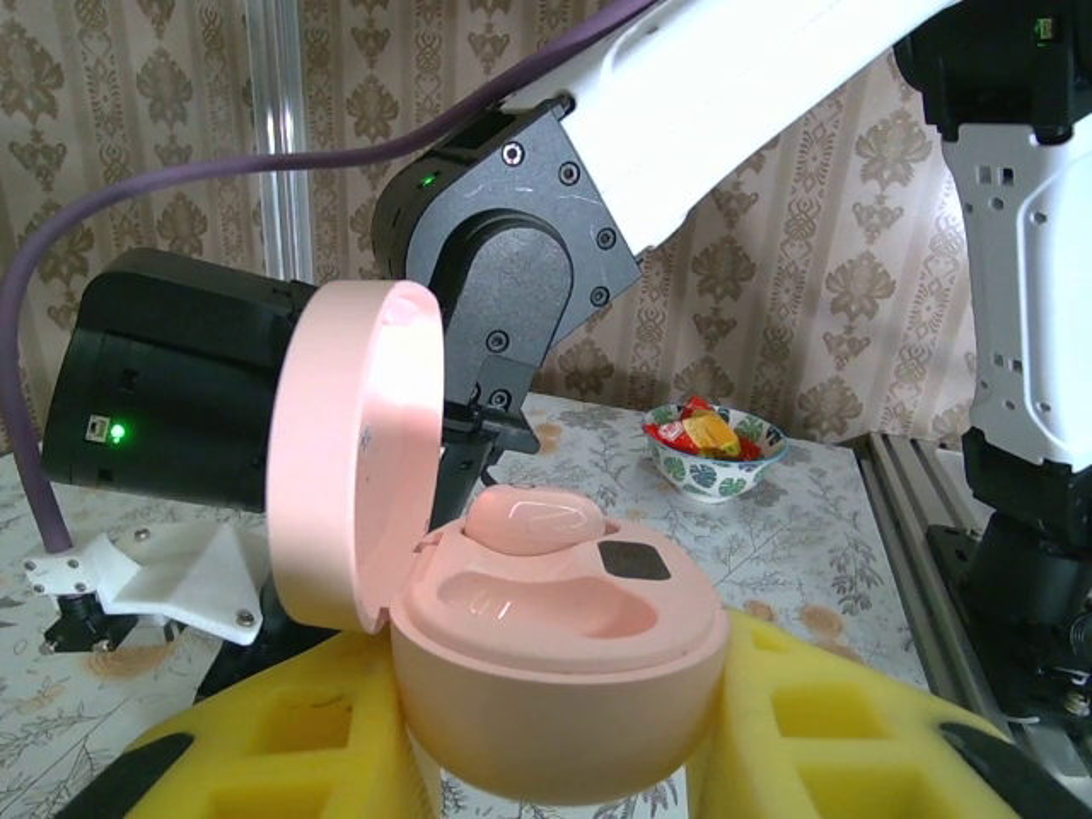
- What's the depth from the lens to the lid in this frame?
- 5.9 centimeters
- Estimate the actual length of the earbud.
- 1.9 centimeters
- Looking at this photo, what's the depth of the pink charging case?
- 6.5 centimeters
